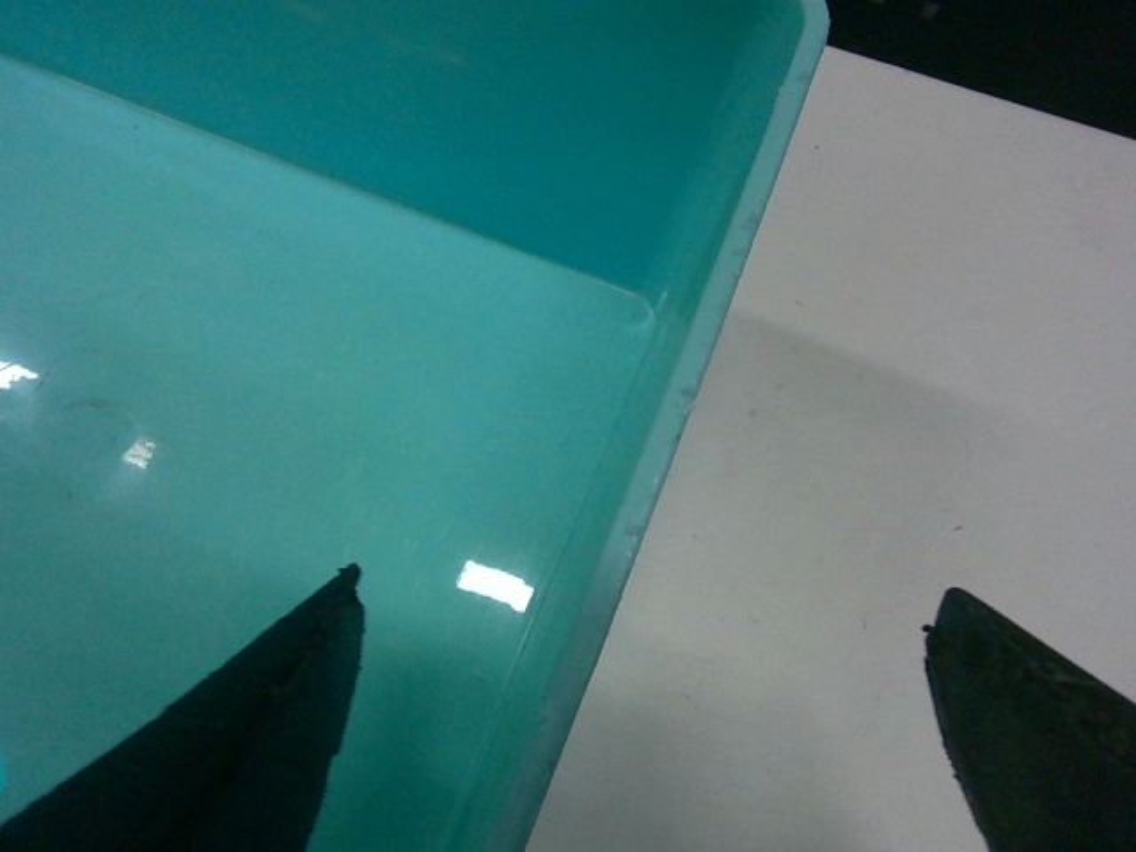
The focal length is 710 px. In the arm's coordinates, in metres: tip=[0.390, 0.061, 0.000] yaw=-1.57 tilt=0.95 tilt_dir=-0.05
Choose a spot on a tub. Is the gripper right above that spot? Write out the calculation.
Tub: pixel (446, 144)
Spot straight below the gripper: (643, 599)
Error right in the picture: about -0.044 m
Error up in the picture: about 0.128 m
Picture right, in the arm's axes = (cos(yaw), sin(yaw)) = (cos(-1.57), sin(-1.57)) = (0.001, -1.000)
Picture up, in the arm's axes = (-sin(yaw), cos(yaw)) = (1.000, 0.001)
Move = error right * picture right + error up * picture up = -0.044 * (0.001, -1.000) + 0.128 * (1.000, 0.001) = (0.128, 0.044) m
Goal = tip + move = (0.390, 0.061) + (0.128, 0.044) = (0.518, 0.105) m
Length of the move = sqrt(0.128^2 + 0.044^2) = 0.135 m
Lined up (within 0.02 m)? 0.135 >= 0.02, so no
